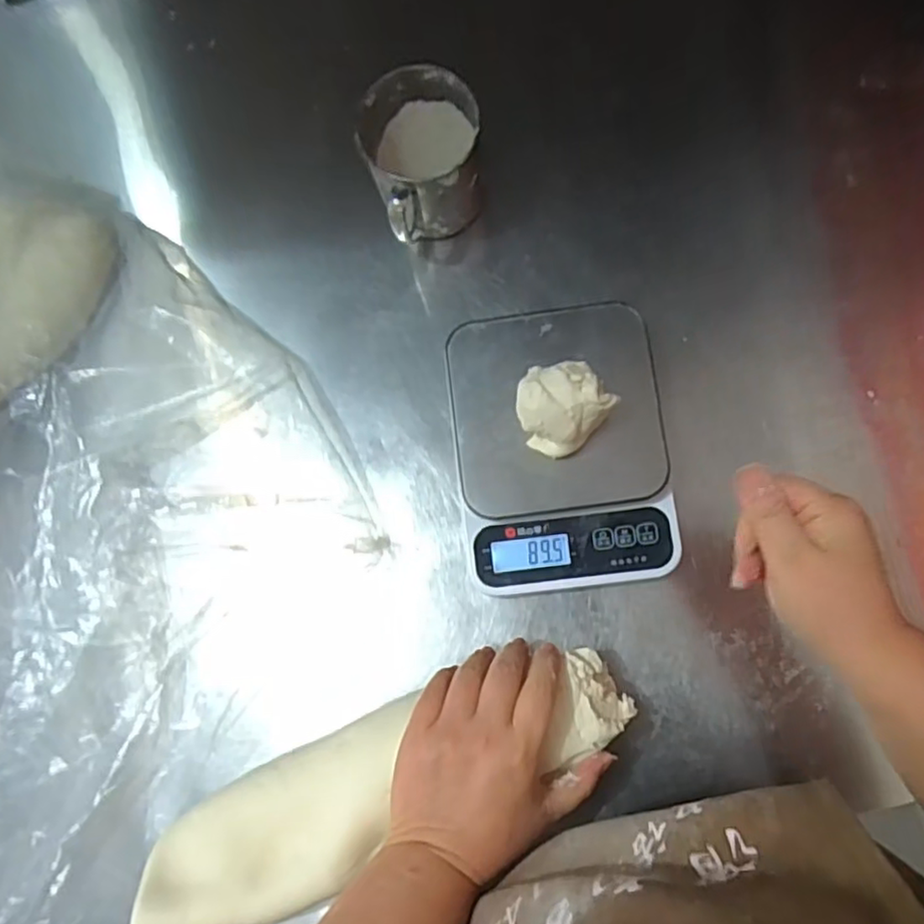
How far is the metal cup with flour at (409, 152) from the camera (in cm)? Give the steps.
Edge pixels: (417, 63), (417, 243)
Physical size ≈ 12.9 cm
Size in pixels = 243 - 63 = 180 px
Focal length ≈ 660 px
Depth = focal length × physical size / size in pixels = 660 × 12.9 / 180 = 47.3 cm
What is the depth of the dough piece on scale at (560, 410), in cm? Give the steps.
Edge pixels: (515, 401), (618, 401)
Physical size ≈ 6.6 cm
Size in pixels = 618 - 515 = 103 px
Depth = focal length × physical size / size in pixels = 660 × 6.6 / 103 = 42.3 cm
